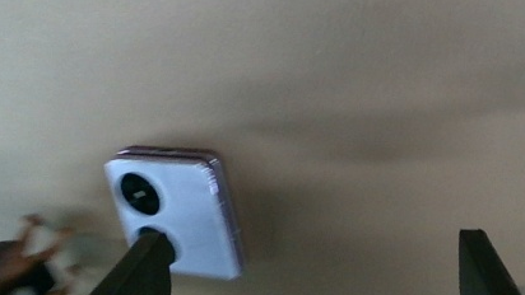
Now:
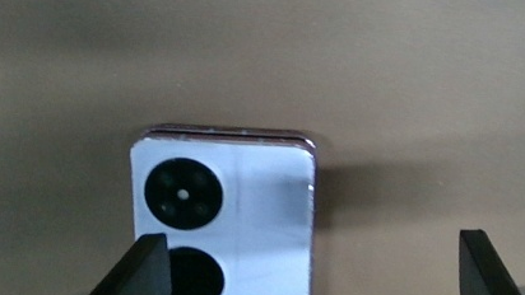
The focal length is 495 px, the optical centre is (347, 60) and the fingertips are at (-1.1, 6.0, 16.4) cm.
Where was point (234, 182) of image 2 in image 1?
[168, 187]
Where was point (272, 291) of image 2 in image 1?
[211, 255]
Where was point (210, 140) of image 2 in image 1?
[149, 160]
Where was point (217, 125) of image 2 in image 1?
[162, 145]
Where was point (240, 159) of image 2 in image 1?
[166, 173]
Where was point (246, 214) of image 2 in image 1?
[181, 206]
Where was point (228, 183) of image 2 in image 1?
[165, 188]
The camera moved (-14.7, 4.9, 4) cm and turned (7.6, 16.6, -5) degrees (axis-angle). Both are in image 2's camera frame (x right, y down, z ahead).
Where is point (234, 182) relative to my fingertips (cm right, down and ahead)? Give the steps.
In image 1: (168, 187)
Lens distortion: small
Without the rotation = (168, 187) rotated by (-7.6, -16.6, 5) degrees = (-51, 263)
Shift in x = -51 - 234 = -285 px
Pixels from centre = -51 - 347 = -398 px
Depth = (focal length * move right - pixels from centre * move ahead) / shift = (495 * (-14.7) - (-398) * 4) / (-285) = (-7276.5 - (-1592)) / (-285) = -5684.5 / (-285) = 19.9 cm
Right of the camera = (x - centre x) * depth / focal length = (234 - 347) * 19.9 / 495 = -4.5 cm
Down from the camera = (y - centre y) * depth / focal length = (182 - 60) * 19.9 / 495 = 4.9 cm
Offset = (right, down, depth) - fingertips = (-4.5, 4.9, 19.9) - (-1.1, 6.0, 16.4) = (-3.4, -1.1, 3.5) cm
Is that point where the fingertips would close? no
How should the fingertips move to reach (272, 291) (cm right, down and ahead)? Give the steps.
In image 1: (211, 255)
Lens distortion: small
Without the rotation = (211, 255) rotated by (-7.6, -16.6, 5) degrees = (-4, 350)
Shift in x = -4 - 272 = -276 px
Pixels from centre = -4 - 347 = -351 px
Depth = (focal length * move right - pixels from centre * move ahead) / shift = (495 * (-14.7) - (-351) * 4) / (-276) = (-7276.5 - (-1404)) / (-276) = -5872.5 / (-276) = 21.3 cm
Right of the camera ~ -3.3 cm
Down from the camera ~ 10.1 cm
Offset = (right, down, depth) - fingertips = (-3.3, 10.1, 21.3) - (-1.1, 6.0, 16.4) = (-2.2, 4.1, 4.9) cm
Is that point where the fingertips would close? no
